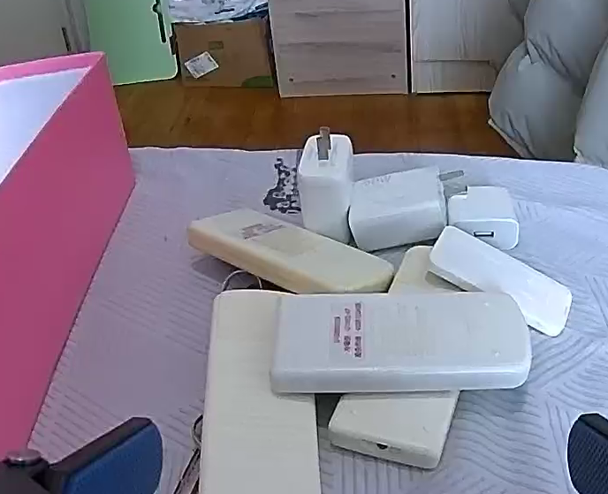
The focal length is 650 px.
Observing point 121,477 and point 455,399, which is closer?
point 121,477

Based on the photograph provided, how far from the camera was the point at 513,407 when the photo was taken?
0.306 metres

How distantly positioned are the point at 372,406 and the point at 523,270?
129mm

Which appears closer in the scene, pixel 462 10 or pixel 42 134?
pixel 42 134

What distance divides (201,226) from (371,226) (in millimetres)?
104

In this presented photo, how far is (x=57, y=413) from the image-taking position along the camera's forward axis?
13.13 inches

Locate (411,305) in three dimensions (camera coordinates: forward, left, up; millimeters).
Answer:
(326, -53, -29)

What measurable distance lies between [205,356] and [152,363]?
3.1 cm

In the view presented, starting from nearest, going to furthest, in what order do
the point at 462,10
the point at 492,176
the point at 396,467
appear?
the point at 396,467 < the point at 492,176 < the point at 462,10

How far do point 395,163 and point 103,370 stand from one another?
26.4 centimetres

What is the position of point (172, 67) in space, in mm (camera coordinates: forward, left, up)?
(2577, 537, 725)

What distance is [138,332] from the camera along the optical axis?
37.9cm

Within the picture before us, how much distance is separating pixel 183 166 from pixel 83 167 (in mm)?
122

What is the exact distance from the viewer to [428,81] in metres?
2.194

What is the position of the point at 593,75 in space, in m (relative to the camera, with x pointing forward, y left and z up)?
(0.804, -0.382, 0.234)

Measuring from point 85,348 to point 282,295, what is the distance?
0.404ft

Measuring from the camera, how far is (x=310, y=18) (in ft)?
6.966

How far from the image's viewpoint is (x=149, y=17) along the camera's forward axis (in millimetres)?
2485

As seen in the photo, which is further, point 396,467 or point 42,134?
point 42,134

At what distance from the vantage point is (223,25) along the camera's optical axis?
228.6 centimetres

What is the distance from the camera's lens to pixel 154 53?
2573 mm

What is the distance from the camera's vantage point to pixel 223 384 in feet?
1.014

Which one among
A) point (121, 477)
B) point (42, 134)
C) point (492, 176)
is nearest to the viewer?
point (121, 477)
